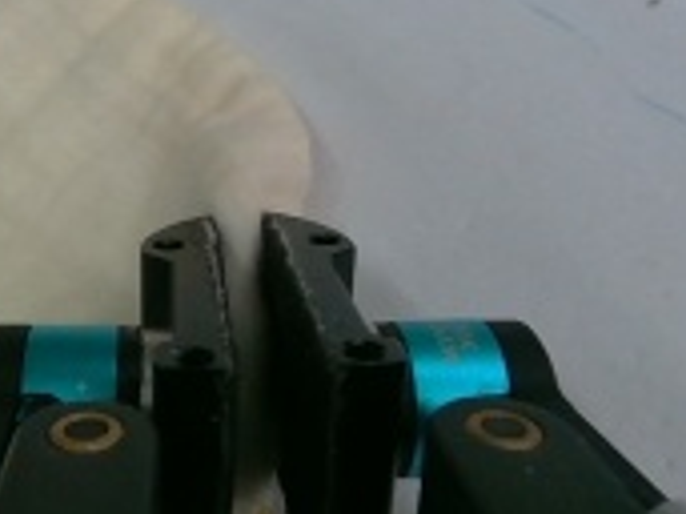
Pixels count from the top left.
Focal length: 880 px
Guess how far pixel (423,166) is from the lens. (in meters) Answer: The photo places pixel (423,166) at a depth of 0.122 m.
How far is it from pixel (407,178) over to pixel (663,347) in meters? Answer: The distance of pixel (407,178) from pixel (663,347) is about 0.037 m.
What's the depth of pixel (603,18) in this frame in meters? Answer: The depth of pixel (603,18) is 0.132 m.
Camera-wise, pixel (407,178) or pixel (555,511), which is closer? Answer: Out of pixel (407,178) and pixel (555,511), closest to the camera is pixel (555,511).
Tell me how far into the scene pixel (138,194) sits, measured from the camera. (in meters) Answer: Pixel (138,194) sits 0.103 m from the camera.
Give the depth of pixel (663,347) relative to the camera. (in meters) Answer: The depth of pixel (663,347) is 0.115 m.
